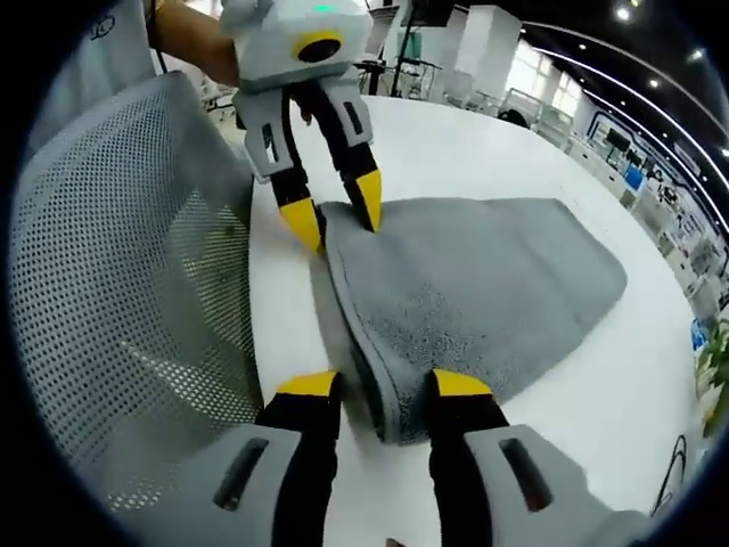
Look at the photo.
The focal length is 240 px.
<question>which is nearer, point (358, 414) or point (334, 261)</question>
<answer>Point (358, 414)</answer>
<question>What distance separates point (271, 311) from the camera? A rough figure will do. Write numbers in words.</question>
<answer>Fifteen centimetres</answer>
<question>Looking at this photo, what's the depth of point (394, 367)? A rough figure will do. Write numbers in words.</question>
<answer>Eleven centimetres</answer>
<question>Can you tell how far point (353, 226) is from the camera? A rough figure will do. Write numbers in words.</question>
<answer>Nineteen centimetres</answer>
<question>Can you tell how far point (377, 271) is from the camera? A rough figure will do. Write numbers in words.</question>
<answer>Sixteen centimetres</answer>
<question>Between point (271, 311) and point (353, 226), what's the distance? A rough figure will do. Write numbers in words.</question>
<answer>Nine centimetres</answer>
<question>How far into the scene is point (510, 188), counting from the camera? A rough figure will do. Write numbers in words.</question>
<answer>Thirty-two centimetres</answer>
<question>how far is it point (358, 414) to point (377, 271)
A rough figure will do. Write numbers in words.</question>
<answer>Nine centimetres</answer>
